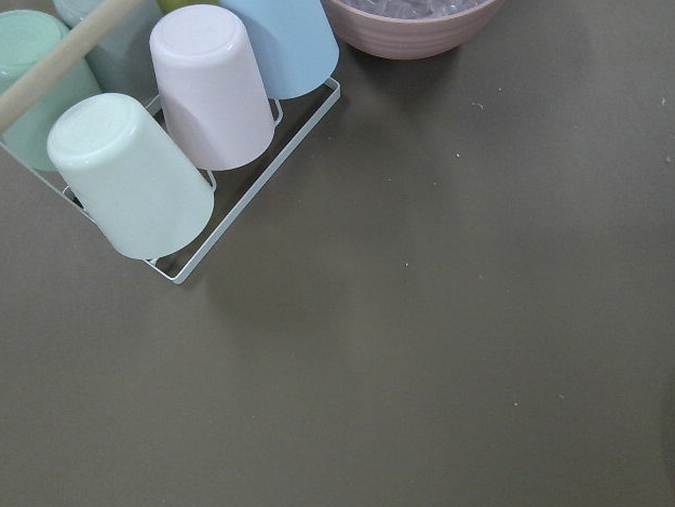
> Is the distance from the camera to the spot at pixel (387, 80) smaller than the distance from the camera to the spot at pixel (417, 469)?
nope
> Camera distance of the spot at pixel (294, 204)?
42.6 cm, roughly.
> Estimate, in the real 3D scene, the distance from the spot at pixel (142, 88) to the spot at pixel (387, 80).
I'd say 21.6 cm.
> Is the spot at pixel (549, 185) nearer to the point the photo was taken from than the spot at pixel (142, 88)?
nope
